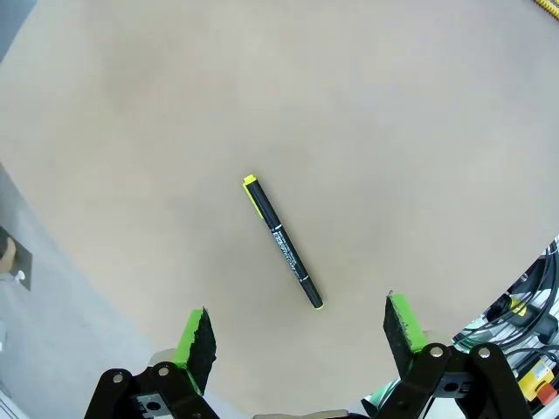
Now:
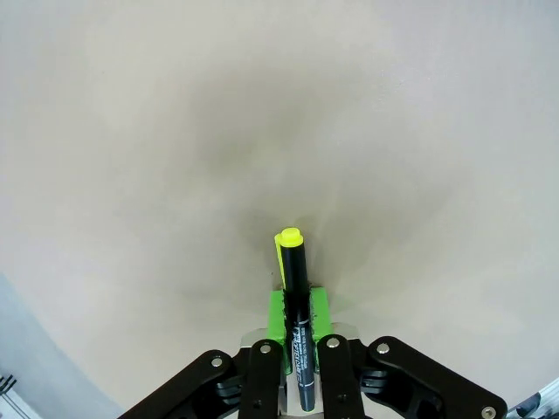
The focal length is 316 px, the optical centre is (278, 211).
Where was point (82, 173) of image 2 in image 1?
[137, 176]
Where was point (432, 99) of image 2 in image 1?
[315, 85]
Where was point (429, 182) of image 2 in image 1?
[328, 129]
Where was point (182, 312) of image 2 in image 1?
[210, 250]
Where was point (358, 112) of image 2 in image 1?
[277, 104]
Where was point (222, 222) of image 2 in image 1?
[222, 181]
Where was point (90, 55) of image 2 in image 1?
[131, 108]
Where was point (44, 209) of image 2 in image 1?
[112, 207]
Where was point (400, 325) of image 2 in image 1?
[347, 225]
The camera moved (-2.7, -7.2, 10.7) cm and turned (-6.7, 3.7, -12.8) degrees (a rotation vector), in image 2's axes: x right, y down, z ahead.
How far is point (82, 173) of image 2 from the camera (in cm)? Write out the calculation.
Same point in image 1: (137, 176)
Lens distortion: too large to triangulate
Depth by eye: about 14.6 cm
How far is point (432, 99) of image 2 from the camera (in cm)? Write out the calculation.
Same point in image 1: (315, 85)
Lens distortion: too large to triangulate
Depth by eye: about 11.9 cm
